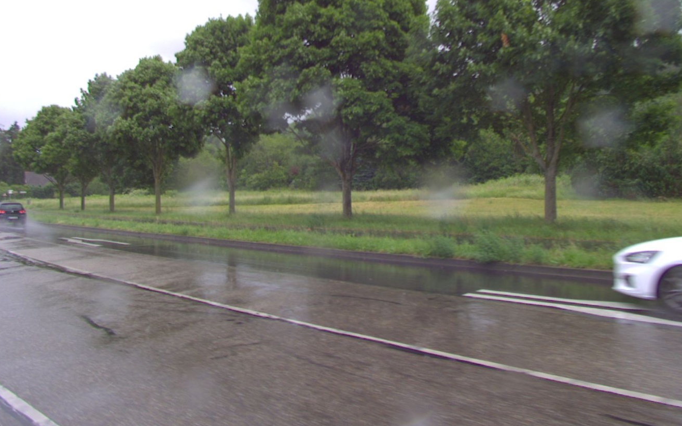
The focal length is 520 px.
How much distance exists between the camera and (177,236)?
20774 millimetres

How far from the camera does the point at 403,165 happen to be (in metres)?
23.1

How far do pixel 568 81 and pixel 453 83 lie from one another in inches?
147

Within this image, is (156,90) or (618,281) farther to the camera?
(156,90)

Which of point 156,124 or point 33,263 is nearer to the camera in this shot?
point 33,263

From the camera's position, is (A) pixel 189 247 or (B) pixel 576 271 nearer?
(B) pixel 576 271

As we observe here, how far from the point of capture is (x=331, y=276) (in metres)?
14.7

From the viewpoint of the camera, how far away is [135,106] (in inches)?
1364

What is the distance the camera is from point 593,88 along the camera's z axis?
19.0 m

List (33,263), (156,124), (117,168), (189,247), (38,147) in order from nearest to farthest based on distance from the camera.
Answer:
(33,263)
(189,247)
(156,124)
(117,168)
(38,147)

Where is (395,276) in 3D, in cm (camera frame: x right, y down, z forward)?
(141, 161, 1372)

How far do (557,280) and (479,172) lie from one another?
66894mm

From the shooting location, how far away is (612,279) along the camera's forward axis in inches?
402

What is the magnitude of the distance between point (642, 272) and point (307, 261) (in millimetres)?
8918

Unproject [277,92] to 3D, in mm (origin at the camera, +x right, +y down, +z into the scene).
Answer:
(-2670, -4882, 21256)

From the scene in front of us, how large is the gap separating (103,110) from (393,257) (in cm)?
3754

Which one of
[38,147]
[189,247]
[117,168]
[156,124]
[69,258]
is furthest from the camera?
[38,147]

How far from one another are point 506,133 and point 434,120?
323 centimetres

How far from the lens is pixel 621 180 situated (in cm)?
4137

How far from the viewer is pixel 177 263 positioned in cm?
1261

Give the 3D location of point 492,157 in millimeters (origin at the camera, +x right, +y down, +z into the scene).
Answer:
(21624, -7783, 74437)

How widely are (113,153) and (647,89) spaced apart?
124ft

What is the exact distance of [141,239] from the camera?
2301 cm
